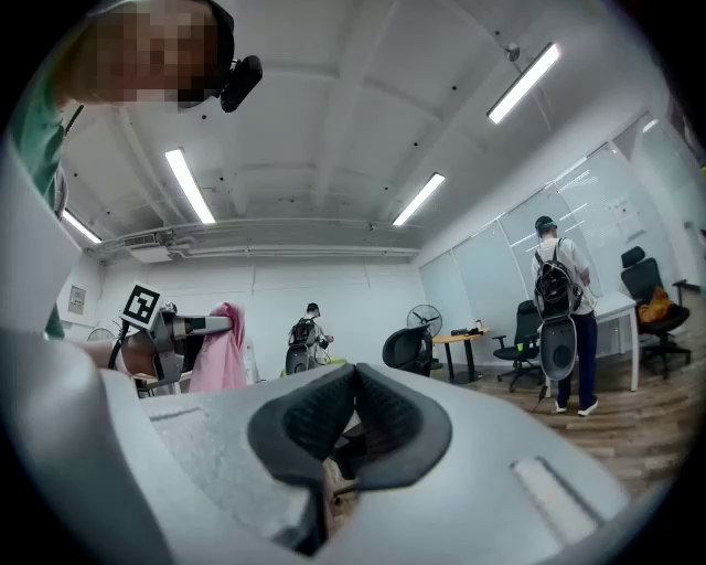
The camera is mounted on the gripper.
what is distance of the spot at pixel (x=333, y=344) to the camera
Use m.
Approximately 3.4 metres

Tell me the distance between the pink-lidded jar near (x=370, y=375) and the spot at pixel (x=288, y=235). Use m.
Pink-lidded jar not found

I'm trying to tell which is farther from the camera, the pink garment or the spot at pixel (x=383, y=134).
The spot at pixel (x=383, y=134)

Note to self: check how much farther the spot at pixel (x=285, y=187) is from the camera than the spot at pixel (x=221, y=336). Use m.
Approximately 2.6 metres

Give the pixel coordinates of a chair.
(x=408, y=350)

